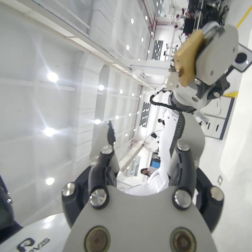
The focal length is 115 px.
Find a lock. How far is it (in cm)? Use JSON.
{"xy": [189, 59], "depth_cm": 13.6}
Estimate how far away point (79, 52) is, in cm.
359.5
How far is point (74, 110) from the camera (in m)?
4.083
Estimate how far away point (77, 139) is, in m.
4.320
